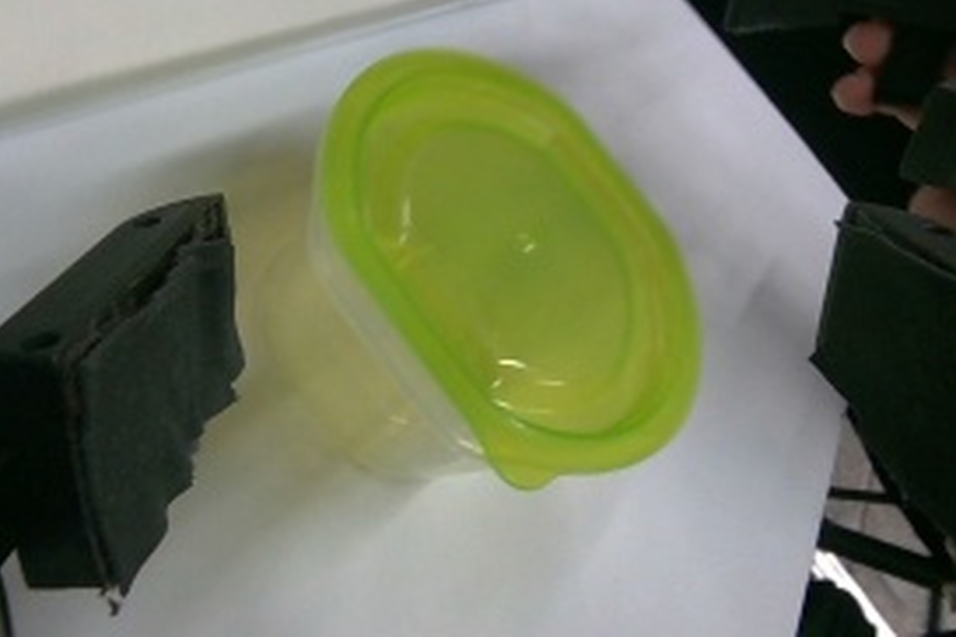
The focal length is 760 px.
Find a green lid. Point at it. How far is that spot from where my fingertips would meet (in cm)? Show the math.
Where the fingertips would meet: pixel (527, 260), depth ≈ 11.2 cm
Green lid: pixel (502, 243), depth ≈ 17.4 cm
Forward = object depth - fingertip depth = 17.4 - 11.2 = 6.2 cm
Right of the fingertips ≈ 0.0 cm
Down from the fingertips ≈ 0.0 cm
Straight-line distance = √(forward² + right² + down²) = √(6.2² + 0.0² + 0.0²) = 6.2 cm
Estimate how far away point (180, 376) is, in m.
0.088
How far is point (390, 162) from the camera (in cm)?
16.4
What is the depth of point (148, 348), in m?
0.079
